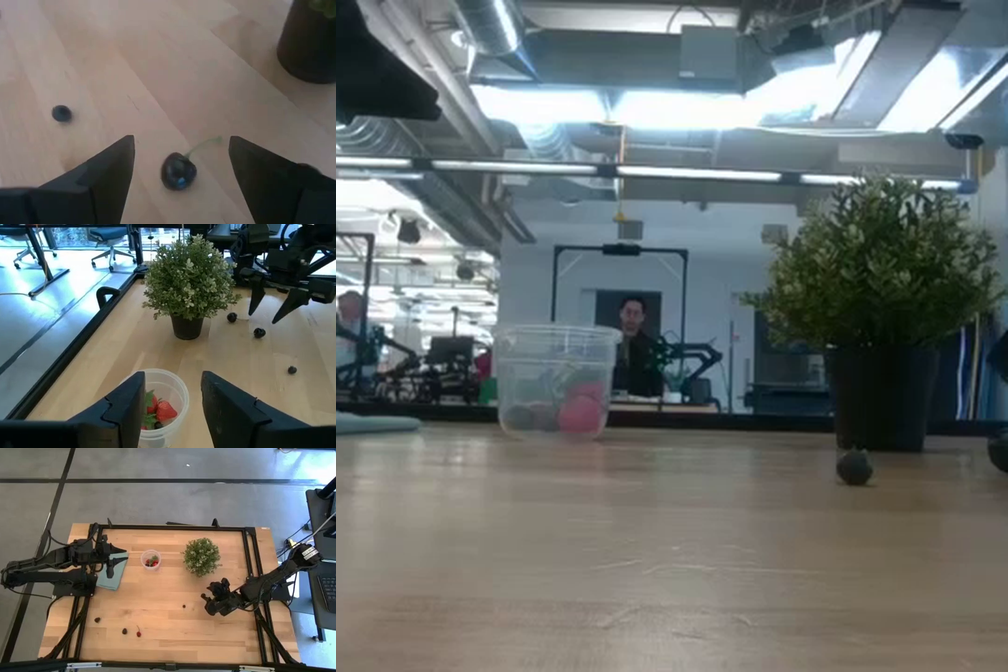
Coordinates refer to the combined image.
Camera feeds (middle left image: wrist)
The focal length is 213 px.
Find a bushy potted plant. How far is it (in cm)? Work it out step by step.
Location: (189, 272)
Edges: (157, 252), (214, 315)
Size in the image = sqrt((214 - 157)^2 + (315 - 252)^2) = 85 px
Real size: about 16.5 cm
Depth = focal length * real size / size in the image = 213 * 16.5 / 85 = 41.3 cm
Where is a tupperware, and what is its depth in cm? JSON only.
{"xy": [164, 409], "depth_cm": 33.3}
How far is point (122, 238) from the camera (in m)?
2.911
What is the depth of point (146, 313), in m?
0.605
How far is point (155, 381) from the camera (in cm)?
34.7
